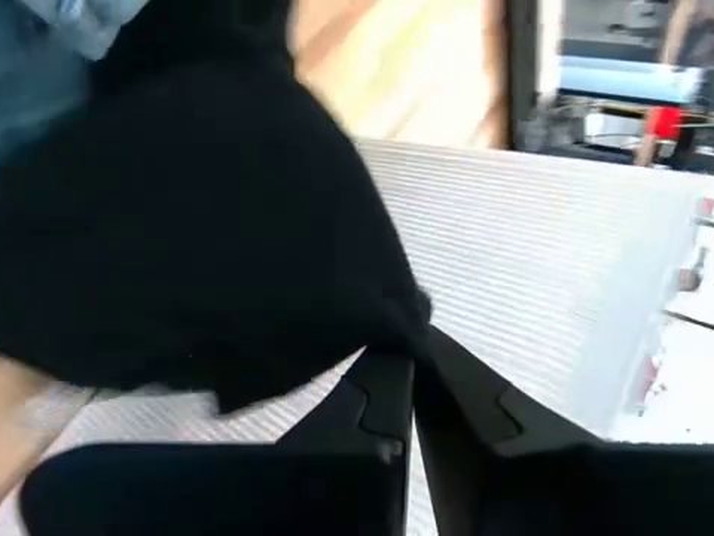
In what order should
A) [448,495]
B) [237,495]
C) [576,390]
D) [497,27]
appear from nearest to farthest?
1. [237,495]
2. [448,495]
3. [576,390]
4. [497,27]

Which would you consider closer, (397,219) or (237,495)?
(237,495)

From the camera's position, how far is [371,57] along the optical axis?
34.5cm

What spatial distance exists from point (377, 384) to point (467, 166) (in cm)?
19.5

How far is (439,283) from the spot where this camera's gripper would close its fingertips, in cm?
10.5

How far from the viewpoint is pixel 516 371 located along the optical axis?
17.6 centimetres

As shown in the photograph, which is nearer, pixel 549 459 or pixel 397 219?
pixel 549 459

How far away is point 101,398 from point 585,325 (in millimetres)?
221

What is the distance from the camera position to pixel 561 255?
19.9 cm

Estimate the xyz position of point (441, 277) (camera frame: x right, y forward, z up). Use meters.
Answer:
(0.037, 0.212, -0.004)

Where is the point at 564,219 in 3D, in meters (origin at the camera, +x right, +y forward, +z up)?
(0.090, 0.209, 0.021)

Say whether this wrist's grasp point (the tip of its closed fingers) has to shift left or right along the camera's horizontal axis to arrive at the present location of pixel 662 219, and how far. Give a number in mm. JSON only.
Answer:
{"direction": "right", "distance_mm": 113}

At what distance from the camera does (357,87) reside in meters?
0.343

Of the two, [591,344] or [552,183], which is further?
[552,183]

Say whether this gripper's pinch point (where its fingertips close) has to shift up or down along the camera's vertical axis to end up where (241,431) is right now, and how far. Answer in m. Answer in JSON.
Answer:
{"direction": "down", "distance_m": 0.049}

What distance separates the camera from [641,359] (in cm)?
16.4

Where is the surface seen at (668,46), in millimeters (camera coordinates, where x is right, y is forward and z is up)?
(1253, 1925, 888)

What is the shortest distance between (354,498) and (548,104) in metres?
0.729

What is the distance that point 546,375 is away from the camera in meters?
0.171

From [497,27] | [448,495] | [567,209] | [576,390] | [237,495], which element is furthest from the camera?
[497,27]

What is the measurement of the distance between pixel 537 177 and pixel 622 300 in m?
0.074

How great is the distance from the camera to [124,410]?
227 mm

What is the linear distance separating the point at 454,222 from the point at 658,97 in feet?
6.729

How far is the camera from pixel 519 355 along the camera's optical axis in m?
0.179

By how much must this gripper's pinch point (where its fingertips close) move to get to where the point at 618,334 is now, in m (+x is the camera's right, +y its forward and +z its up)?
(0.083, 0.063, -0.005)

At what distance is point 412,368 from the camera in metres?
0.082

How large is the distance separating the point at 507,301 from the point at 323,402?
0.471ft
